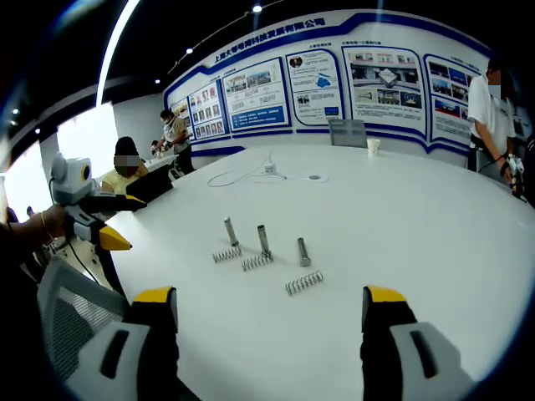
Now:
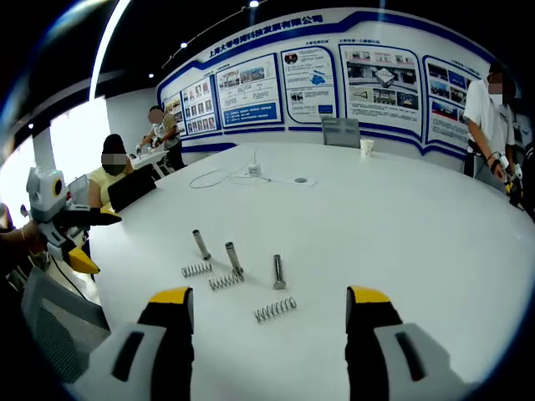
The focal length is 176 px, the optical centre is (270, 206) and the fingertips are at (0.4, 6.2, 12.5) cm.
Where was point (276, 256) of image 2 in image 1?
[299, 239]
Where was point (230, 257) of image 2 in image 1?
[260, 240]
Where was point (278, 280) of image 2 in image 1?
[304, 257]
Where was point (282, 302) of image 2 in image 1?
[310, 275]
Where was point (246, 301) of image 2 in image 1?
[276, 277]
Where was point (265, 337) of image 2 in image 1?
[294, 309]
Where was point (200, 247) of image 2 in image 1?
[229, 235]
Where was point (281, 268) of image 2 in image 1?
[305, 248]
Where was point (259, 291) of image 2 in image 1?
[287, 268]
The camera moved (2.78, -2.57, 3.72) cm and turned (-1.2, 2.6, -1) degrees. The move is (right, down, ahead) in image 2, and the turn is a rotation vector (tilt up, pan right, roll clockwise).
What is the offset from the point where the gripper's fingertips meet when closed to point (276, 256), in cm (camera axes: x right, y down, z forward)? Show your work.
Match in image 1: (299, 239)
Lens distortion: small
With the camera's turn undone = (299, 239) rotated by (1.2, -2.6, 1) degrees = (290, 235)
Parallax in y = 235 - 256 = -21 px
Pixels from centre = 235 - 206 = 29 px
Depth = (focal length * move down - pixels from centre * move ahead) / parallax = (176 * (-2.57) - 29 * 3.72) / (-21) = (-452.32 - 107.88) / (-21) = -560.2 / (-21) = 26.7 cm
Right of the camera: about 0.8 cm
Down from the camera: about 7.8 cm
From the fingertips = (right, down, depth) - fingertips = (0.8, 7.8, 26.7) - (0.4, 6.2, 12.5) = (0.4, 1.6, 14.2) cm
If I closed now, would that point be between the fingertips? no
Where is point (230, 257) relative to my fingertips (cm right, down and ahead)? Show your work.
Match in image 1: (260, 240)
Lens distortion: too large to triangulate
Estimated depth: about 23.4 cm
Right of the camera: about -5.6 cm
Down from the camera: about 7.1 cm
From the fingertips = (right, down, depth) - fingertips = (-5.6, 7.1, 23.4) - (0.4, 6.2, 12.5) = (-6.0, 0.9, 10.9) cm
If I closed now, would that point be between the fingertips? no
